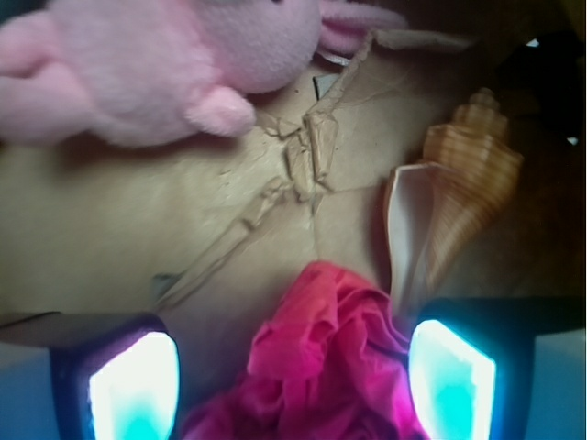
Is point <249, 254> further away from the camera than point <177, 115>? True or false? -> true
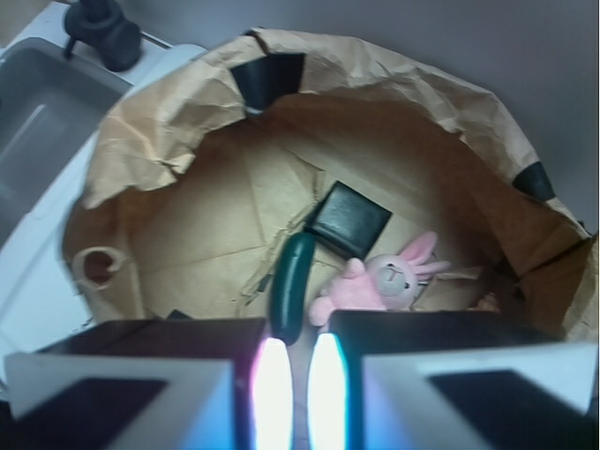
Is point <302, 307> further away from the camera than point <402, 220>? True or false? -> false
